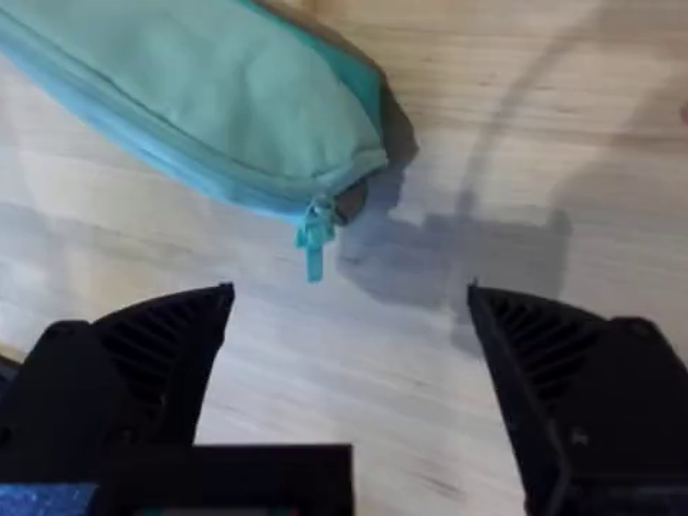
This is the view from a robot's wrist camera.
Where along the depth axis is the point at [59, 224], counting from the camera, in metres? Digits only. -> 0.390
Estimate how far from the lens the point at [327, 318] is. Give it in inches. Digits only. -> 12.1
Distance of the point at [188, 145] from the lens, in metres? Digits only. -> 0.204
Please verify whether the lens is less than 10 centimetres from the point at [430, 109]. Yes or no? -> No.
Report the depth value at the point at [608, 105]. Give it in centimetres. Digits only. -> 21.3
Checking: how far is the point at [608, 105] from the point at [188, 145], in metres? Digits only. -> 0.170
